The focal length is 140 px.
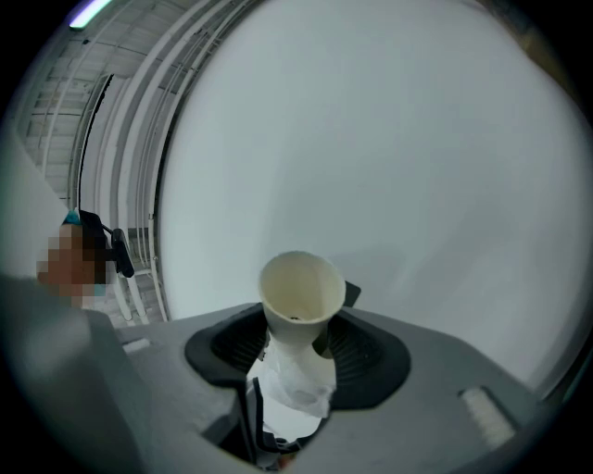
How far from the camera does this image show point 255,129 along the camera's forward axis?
29.1cm

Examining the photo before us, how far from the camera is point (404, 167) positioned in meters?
0.160

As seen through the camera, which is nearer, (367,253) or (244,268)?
(367,253)

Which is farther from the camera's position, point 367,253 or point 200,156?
point 200,156

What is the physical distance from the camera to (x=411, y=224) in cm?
16.2

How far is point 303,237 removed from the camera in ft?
0.799

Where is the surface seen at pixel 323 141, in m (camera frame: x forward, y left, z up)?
(0.214, -0.044, 0.166)

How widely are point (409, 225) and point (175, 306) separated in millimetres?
1522

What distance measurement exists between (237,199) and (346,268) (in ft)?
0.962

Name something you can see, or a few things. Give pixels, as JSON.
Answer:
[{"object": "old cardboard tube", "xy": [299, 305]}]

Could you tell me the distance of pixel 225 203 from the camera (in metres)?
0.355

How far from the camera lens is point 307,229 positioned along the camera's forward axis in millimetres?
239

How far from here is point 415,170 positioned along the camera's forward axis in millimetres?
153

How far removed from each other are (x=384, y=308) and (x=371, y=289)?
39 millimetres

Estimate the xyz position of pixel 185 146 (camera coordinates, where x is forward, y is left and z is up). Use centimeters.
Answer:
(57.5, 63.3, 50.5)

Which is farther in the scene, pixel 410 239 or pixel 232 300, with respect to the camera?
pixel 232 300

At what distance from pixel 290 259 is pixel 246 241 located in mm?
264

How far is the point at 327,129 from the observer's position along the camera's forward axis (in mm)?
208
